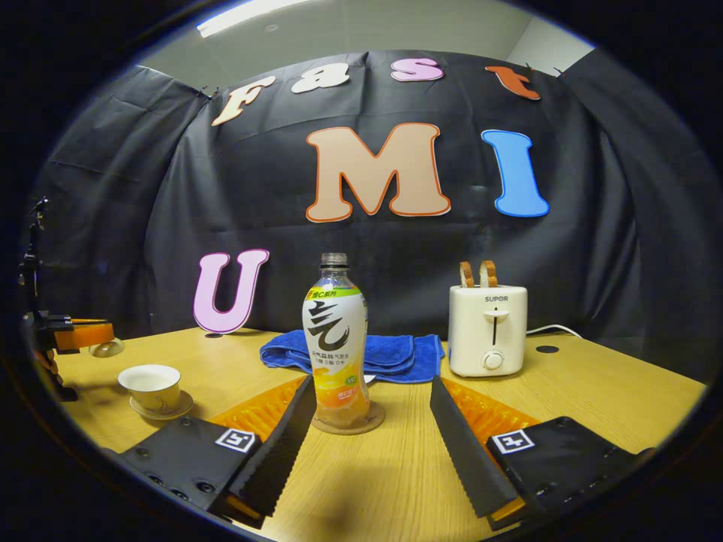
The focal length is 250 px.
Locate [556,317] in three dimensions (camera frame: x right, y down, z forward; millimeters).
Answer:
(547, 146, 508)

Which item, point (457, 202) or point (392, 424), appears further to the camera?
point (457, 202)

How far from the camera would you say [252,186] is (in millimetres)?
673

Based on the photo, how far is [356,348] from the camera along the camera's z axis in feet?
0.677

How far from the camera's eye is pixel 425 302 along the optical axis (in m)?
0.587

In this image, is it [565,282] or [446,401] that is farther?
[565,282]

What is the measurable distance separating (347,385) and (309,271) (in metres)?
0.487

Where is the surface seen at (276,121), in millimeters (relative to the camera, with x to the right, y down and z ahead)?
(-306, -589, 653)

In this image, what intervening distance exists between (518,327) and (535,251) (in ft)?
1.198

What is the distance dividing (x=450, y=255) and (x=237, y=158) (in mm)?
773

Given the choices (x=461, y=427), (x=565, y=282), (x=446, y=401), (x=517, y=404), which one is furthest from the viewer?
(x=565, y=282)

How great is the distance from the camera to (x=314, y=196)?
0.659 m

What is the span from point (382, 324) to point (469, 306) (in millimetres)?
320

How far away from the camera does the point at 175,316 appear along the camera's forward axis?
2.171 feet

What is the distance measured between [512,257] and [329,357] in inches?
21.86

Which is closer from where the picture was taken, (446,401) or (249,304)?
(446,401)

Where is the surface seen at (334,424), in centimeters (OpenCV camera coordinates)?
(-3.2, 18.3, 20.6)

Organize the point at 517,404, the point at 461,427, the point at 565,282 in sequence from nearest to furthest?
the point at 461,427, the point at 517,404, the point at 565,282

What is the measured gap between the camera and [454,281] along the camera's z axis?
1.876 feet

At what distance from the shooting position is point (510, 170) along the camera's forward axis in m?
0.539

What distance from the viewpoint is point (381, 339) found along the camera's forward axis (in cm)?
54.1

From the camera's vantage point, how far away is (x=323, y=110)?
65.3 centimetres

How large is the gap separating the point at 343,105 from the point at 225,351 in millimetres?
907
